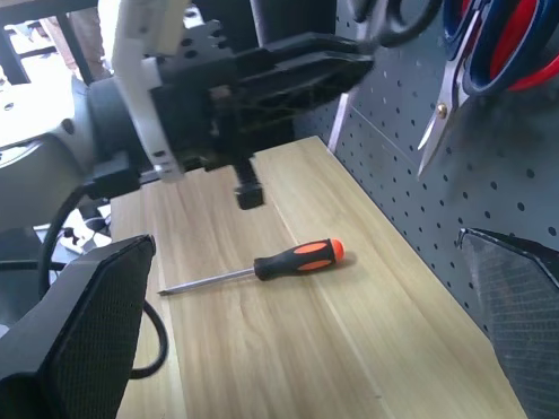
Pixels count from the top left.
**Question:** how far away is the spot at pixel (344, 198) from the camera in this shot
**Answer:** approx. 504 mm

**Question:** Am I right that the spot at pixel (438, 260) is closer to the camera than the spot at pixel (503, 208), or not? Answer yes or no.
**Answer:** no

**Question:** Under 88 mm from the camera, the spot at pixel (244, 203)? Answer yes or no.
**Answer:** no

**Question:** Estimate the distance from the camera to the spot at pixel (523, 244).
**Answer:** approx. 87 mm

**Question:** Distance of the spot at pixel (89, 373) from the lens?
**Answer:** approx. 69 mm

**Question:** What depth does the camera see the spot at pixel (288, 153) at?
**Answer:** approx. 599 mm

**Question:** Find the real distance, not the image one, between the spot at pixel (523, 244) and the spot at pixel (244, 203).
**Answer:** approx. 134 mm

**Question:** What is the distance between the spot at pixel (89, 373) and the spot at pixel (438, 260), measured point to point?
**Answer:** approx. 357 mm

